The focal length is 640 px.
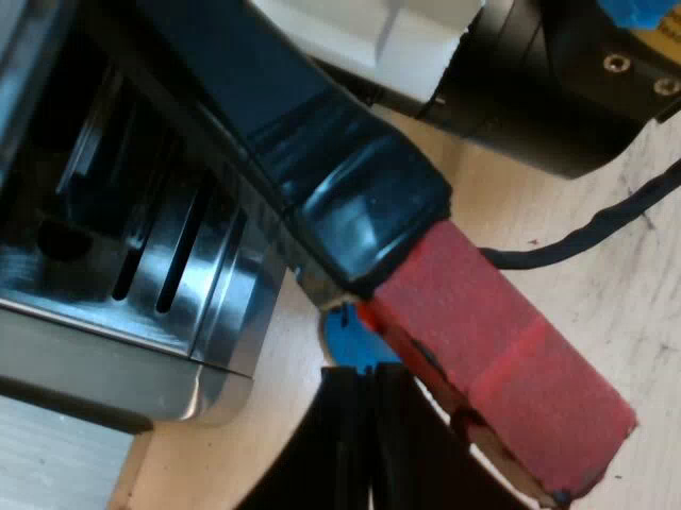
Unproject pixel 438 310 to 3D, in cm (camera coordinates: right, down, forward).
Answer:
(1.6, 0.7, 11.3)

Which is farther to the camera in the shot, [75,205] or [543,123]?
[75,205]

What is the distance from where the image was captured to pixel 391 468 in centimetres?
8.5

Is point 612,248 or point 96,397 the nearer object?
point 96,397

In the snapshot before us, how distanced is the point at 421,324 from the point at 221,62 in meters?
0.06

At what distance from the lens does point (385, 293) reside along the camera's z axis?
4.44 inches

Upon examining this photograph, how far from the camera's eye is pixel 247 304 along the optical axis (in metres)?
0.24

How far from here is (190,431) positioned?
273 millimetres

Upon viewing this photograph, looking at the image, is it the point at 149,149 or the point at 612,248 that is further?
the point at 612,248

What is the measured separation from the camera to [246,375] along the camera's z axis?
0.26m

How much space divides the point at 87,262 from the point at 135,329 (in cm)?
2.9

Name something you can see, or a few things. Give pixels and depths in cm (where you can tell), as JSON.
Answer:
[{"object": "drip tray", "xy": [138, 266], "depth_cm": 22.8}, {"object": "handle", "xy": [362, 202]}]

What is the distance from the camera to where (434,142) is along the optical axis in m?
0.32

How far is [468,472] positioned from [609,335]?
258 millimetres

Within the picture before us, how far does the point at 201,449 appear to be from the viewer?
0.895ft

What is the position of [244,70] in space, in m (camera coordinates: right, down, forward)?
(-0.018, -0.034, 0.110)

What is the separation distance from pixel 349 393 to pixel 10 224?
171 mm

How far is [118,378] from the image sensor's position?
8.80 inches
